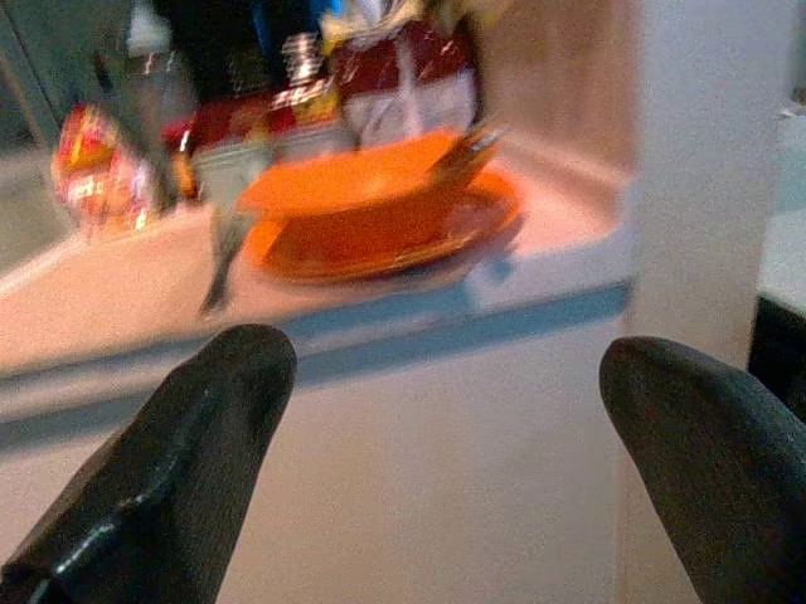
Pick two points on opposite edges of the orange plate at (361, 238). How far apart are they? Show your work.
Physical size ≈ 18.2 cm
Edge pixels: (256, 262), (520, 204)
Size in pixels = √((520 - 256)² + (262 - 204)²) = 270 px
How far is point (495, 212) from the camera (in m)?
0.32
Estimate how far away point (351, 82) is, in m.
0.57
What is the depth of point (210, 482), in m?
0.07
